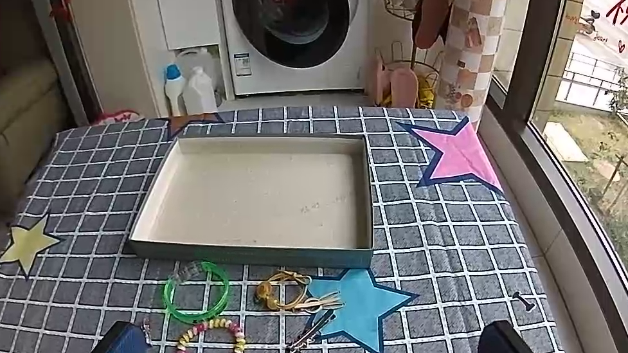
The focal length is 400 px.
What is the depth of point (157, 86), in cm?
142.1
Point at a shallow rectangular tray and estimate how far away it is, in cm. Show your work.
Position in the image: (289, 201)
Opposite edges: (144, 199), (371, 201)
Size in pixels = √((371 - 144)² + (201 - 199)²) = 227 px
Physical size ≈ 30.5 cm
Depth = focal length · physical size / size in pixels = 400 · 30.5 / 227 = 53.7 cm
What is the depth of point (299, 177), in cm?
55.7
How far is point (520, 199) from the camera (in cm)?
128.3
